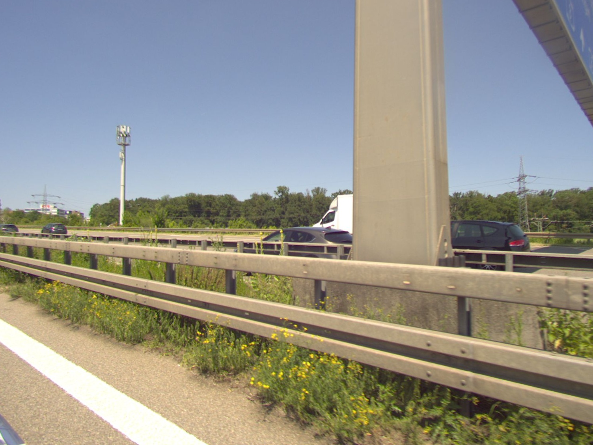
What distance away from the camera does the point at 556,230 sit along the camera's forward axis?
2241 cm

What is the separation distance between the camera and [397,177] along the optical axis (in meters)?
4.42

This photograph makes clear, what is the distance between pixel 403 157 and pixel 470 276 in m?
2.05

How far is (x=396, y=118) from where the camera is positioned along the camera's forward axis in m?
4.46

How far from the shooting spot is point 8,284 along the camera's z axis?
9231 mm

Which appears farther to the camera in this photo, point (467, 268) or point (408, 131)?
point (408, 131)

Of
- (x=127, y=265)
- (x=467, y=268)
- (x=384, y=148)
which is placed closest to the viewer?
(x=467, y=268)

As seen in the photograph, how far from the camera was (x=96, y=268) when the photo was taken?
32.1ft

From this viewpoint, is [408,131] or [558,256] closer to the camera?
[408,131]

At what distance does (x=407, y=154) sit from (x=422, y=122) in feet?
1.18

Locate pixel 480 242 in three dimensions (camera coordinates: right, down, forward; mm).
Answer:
(5368, 550, 11422)

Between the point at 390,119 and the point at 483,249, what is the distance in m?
8.35

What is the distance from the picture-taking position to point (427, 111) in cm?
421

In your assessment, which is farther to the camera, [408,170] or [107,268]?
[107,268]

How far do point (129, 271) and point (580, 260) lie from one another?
372 inches

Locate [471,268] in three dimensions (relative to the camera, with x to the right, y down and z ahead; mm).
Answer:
(1160, 295, 2599)

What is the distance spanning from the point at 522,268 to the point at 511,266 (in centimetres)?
6

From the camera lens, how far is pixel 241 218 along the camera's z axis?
50.6 meters

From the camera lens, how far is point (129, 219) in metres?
64.3

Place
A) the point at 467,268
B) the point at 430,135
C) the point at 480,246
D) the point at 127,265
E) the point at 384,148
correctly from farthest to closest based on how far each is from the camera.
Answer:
1. the point at 480,246
2. the point at 127,265
3. the point at 384,148
4. the point at 430,135
5. the point at 467,268

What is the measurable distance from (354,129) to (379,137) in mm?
375

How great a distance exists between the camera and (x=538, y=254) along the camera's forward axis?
5.04 metres

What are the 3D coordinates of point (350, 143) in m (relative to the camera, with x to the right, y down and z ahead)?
(0.68, -0.96, 4.90)
